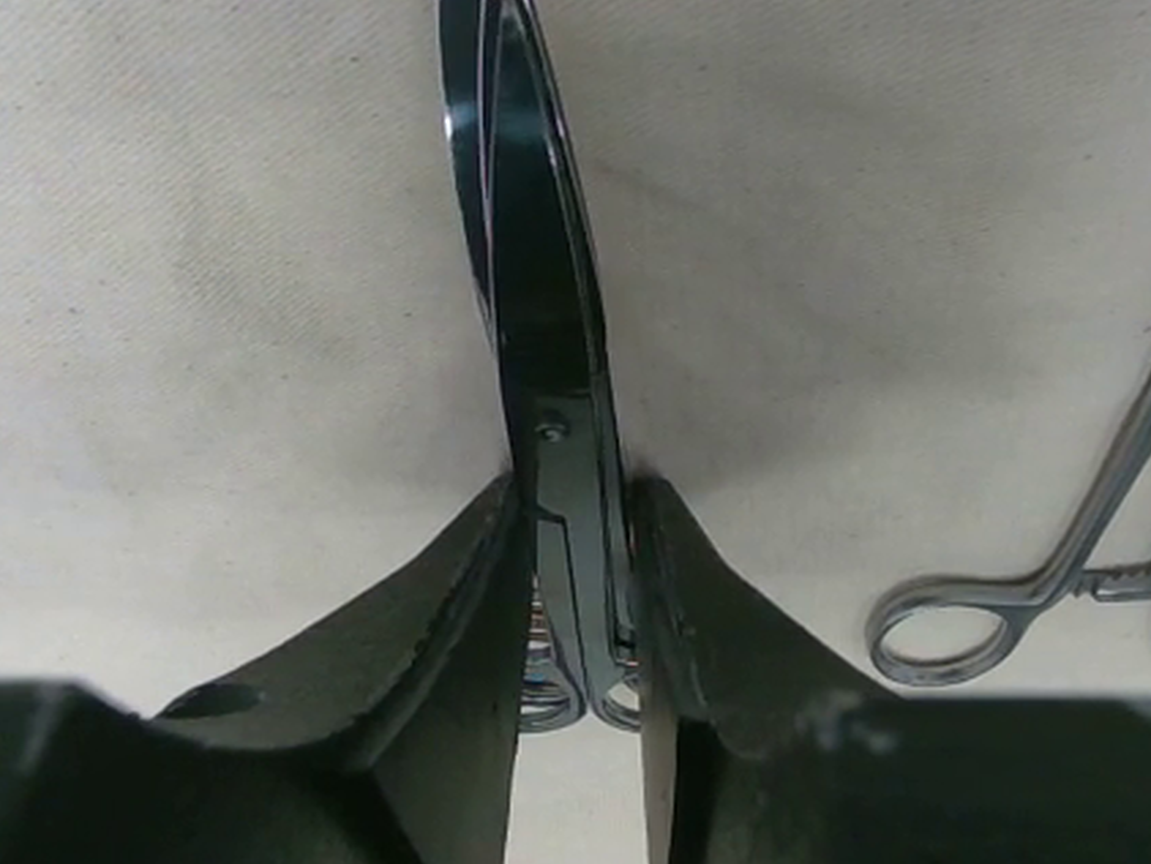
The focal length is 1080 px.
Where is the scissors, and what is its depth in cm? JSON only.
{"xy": [516, 186], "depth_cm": 10.4}
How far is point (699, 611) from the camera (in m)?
0.095
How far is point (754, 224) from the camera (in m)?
0.112
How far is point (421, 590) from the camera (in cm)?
10.0
